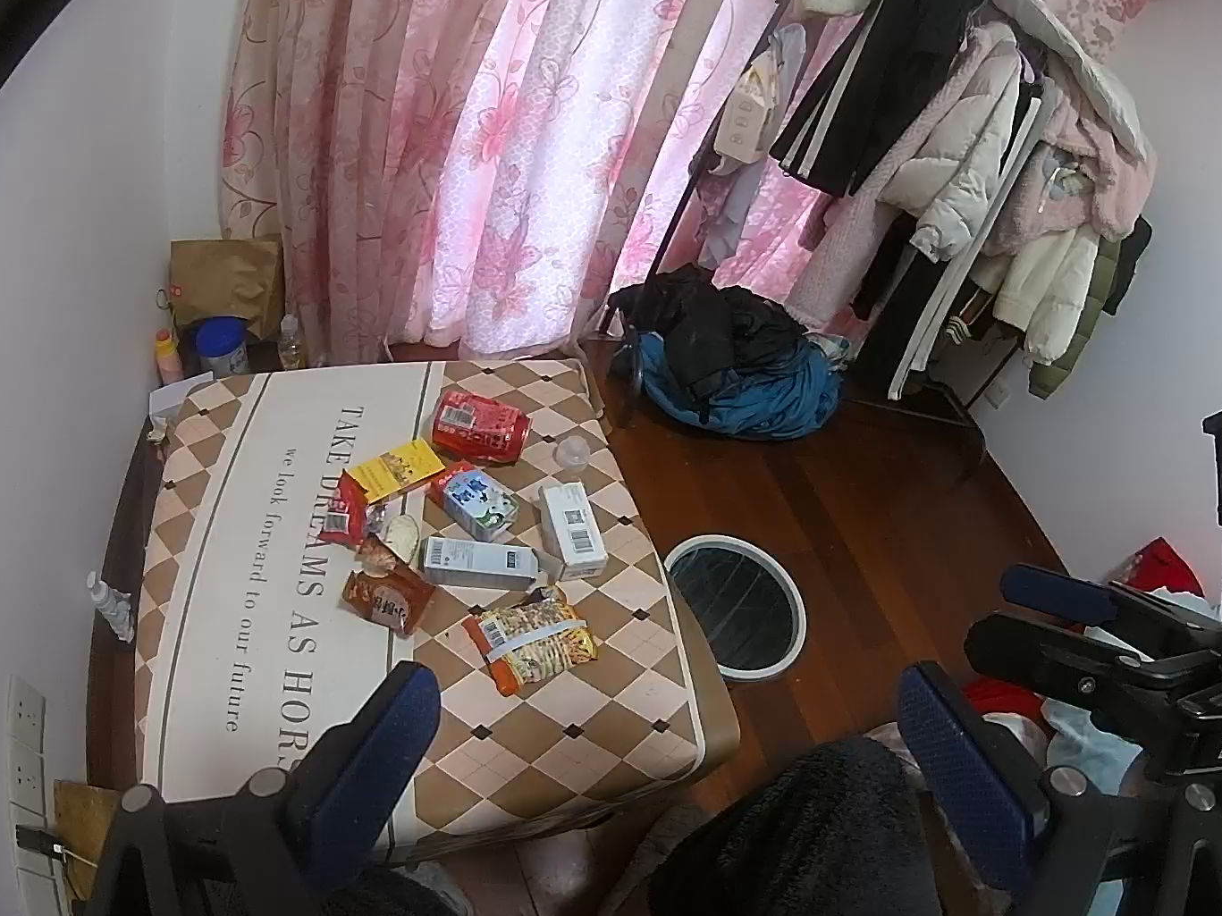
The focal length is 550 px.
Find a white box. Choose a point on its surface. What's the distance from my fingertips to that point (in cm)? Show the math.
Where the fingertips would meet: at (667, 645), depth: about 13.1 cm
White box: at (575, 527), depth: about 54.0 cm
Forward = object depth - fingertip depth = 54.0 - 13.1 = 40.9 cm
Right of the fingertips: about -9.2 cm
Down from the fingertips: about -1.0 cm
Distance = sqrt(forward^2 + right^2 + down^2) = sqrt(40.9^2 + (-9.2)^2 + (-1.0)^2) = 41.9 cm
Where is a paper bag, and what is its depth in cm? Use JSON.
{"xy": [226, 281], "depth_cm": 83.7}
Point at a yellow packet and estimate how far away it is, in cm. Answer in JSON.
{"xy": [393, 465], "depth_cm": 53.0}
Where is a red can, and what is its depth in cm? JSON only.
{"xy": [481, 426], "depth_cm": 55.5}
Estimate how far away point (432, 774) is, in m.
0.373
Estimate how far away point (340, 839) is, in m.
0.064
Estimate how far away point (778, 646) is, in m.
0.824
